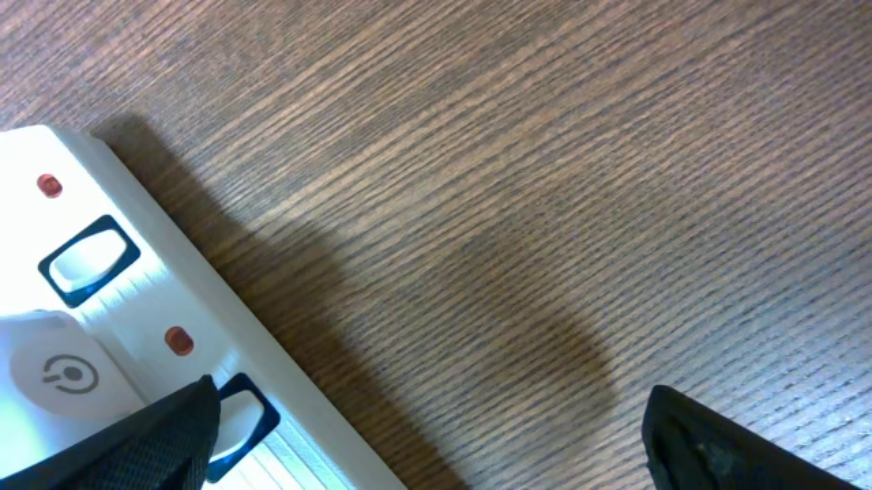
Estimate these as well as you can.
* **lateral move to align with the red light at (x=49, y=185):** left by 96mm
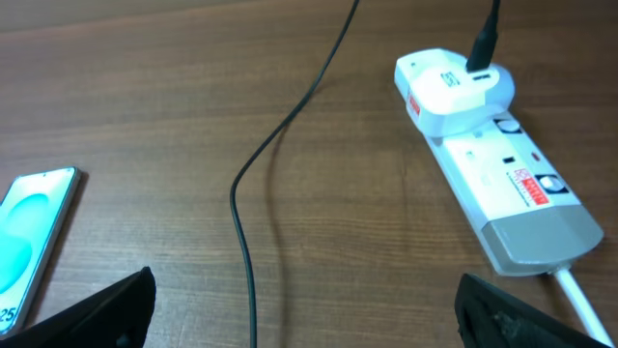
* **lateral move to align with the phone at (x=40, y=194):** left by 238mm
